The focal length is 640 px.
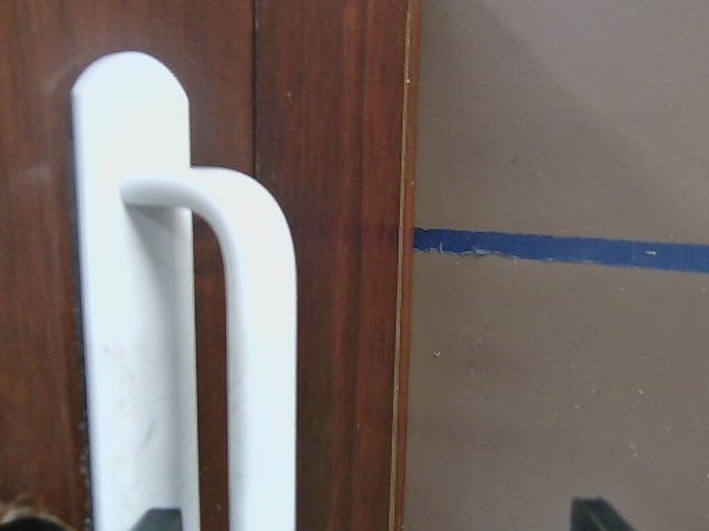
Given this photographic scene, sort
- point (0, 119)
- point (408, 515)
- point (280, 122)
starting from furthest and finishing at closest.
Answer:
point (408, 515) → point (280, 122) → point (0, 119)

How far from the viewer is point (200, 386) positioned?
148 millimetres

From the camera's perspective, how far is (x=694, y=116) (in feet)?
0.732

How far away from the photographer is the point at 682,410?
0.234 m

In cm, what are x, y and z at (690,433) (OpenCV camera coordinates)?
(12.0, 6.0, 23.3)

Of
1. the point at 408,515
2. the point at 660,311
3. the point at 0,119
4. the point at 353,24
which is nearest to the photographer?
the point at 0,119

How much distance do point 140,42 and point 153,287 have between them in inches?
1.92

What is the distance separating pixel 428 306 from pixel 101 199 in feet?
0.587

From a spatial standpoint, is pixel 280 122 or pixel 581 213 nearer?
pixel 280 122

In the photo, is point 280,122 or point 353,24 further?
point 353,24

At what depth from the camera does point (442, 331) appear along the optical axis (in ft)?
0.893

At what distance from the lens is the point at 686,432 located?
0.767 feet

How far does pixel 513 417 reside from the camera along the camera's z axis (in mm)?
261

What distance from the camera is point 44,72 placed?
10.7 cm

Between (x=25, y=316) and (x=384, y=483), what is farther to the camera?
(x=384, y=483)

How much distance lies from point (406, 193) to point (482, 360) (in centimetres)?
7.5

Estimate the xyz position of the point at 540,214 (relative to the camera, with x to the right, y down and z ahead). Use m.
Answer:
(0.071, -0.019, 0.249)

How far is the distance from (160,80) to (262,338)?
0.182ft

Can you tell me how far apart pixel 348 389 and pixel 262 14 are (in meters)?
0.128

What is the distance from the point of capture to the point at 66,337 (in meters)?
0.115

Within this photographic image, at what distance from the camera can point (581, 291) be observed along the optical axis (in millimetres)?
245

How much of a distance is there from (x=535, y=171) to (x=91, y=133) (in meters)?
0.179

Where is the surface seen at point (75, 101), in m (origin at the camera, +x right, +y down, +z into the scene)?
(-0.049, -0.029, 0.111)
